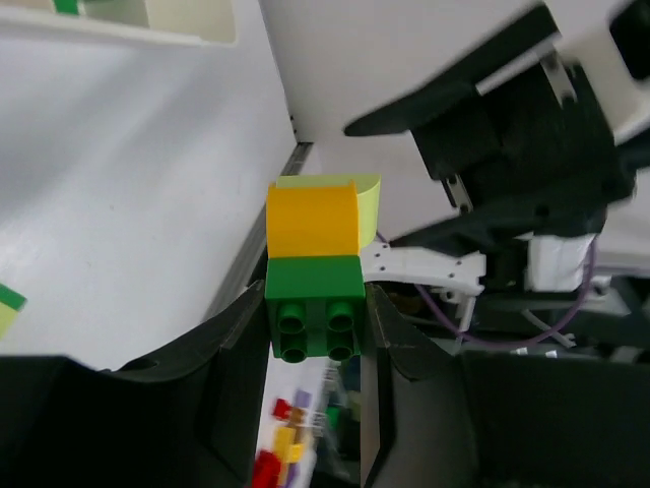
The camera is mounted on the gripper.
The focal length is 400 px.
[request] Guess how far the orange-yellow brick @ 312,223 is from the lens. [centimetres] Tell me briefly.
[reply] 14.0 centimeters, roughly.
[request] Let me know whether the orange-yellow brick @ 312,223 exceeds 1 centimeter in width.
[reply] Yes
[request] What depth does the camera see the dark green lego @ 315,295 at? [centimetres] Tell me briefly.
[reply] Roughly 12.5 centimeters from the viewpoint.
